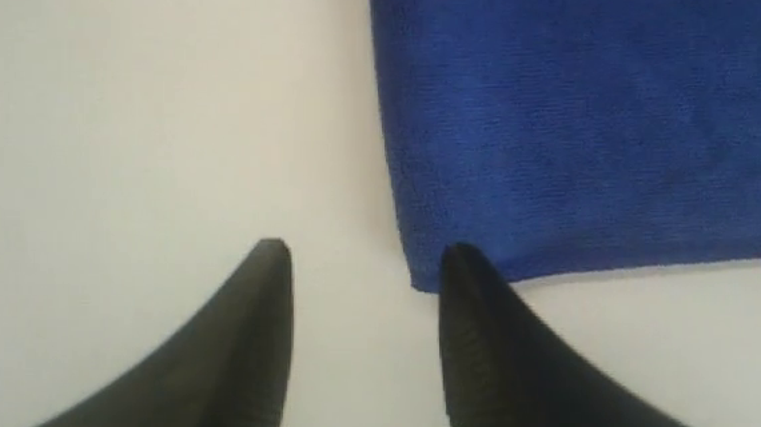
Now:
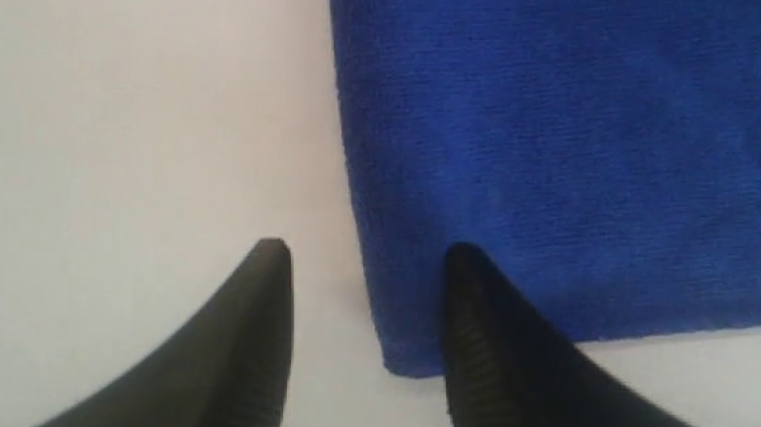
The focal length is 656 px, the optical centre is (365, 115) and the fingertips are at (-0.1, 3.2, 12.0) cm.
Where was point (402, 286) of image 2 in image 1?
[425, 218]
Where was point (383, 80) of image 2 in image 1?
[413, 63]
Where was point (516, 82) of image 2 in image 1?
[515, 68]
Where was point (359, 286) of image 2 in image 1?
[391, 224]
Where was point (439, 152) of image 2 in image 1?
[456, 121]
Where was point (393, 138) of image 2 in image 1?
[420, 108]
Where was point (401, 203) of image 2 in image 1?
[427, 159]
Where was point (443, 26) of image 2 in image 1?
[460, 22]
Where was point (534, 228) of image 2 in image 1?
[529, 184]
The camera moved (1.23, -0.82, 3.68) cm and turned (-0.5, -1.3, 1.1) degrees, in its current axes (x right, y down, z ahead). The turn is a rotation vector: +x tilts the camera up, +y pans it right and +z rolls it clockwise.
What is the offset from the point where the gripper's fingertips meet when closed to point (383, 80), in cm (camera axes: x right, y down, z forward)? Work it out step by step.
Match in image 1: (413, 63)
Lens distortion: small
Without the rotation = (413, 63) rotated by (0.5, 1.3, -1.1) degrees = (427, 56)
Disparity in x = 427 - 383 = 44 px
Pixels from centre = 427 - 365 = 62 px
Depth = (focal length × move right - pixels from centre × move ahead) / disparity = (656 × 1.23 - 62 × 3.68) / 44 = (806.88 - 228.16) / 44 = 578.72 / 44 = 13.2 cm
Right of the camera = (x - centre x) × depth / focal length = (383 - 365) × 13.2 / 656 = 0.4 cm
Down from the camera = (y - centre y) × depth / focal length = (80 - 115) × 13.2 / 656 = -0.7 cm
Offset = (right, down, depth) - fingertips = (0.4, -0.7, 13.2) - (-0.1, 3.2, 12.0) = (0.5, -3.9, 1.2) cm
Between the fingers? no
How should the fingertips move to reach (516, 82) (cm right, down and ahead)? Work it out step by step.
Match in image 1: (515, 68)
Lens distortion: small
Without the rotation = (515, 68) rotated by (0.5, 1.3, -1.1) degrees = (530, 59)
Disparity in y = 59 - 82 = -23 px
Pixels from centre = 59 - 115 = -56 px
Depth = (focal length × move down - pixels from centre × move ahead) / disparity = (656 × (-0.82) - (-56) × 3.68) / (-23) = (-537.92 - (-206.08)) / (-23) = -331.84 / (-23) = 14.4 cm
Right of the camera = (x - centre x) × depth / focal length = (516 - 365) × 14.4 / 656 = 3.3 cm
Down from the camera = (y - centre y) × depth / focal length = (82 - 115) × 14.4 / 656 = -0.7 cm
Offset = (right, down, depth) - fingertips = (3.3, -0.7, 14.4) - (-0.1, 3.2, 12.0) = (3.4, -3.9, 2.4) cm
Between the fingers? no
